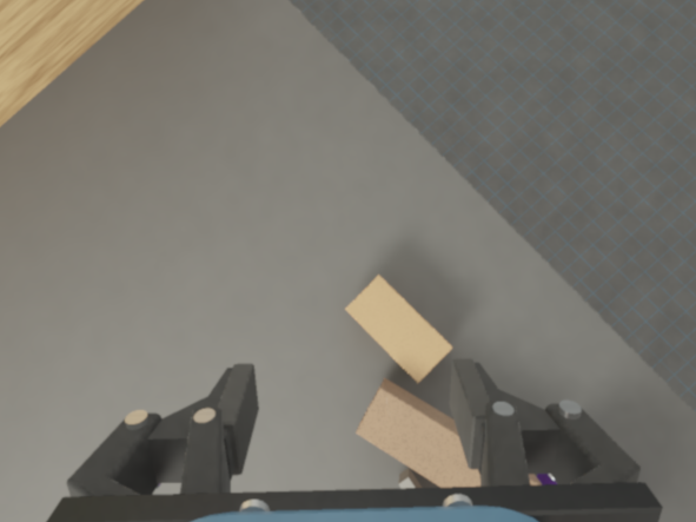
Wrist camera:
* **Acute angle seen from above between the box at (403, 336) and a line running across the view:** 45°
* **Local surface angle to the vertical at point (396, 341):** 90°
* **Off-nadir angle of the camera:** 10°
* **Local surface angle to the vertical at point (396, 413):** 90°
